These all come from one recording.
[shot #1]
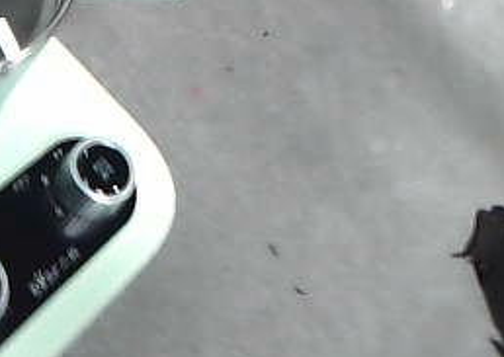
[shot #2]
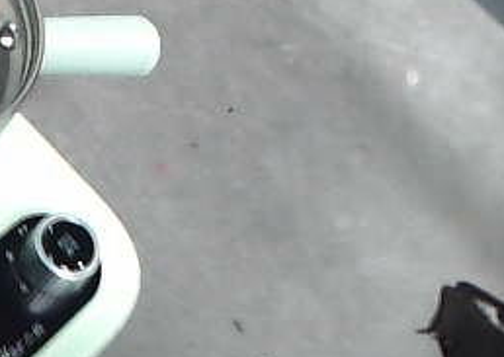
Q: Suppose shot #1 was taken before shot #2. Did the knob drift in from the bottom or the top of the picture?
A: the top
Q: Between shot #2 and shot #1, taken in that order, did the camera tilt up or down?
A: down
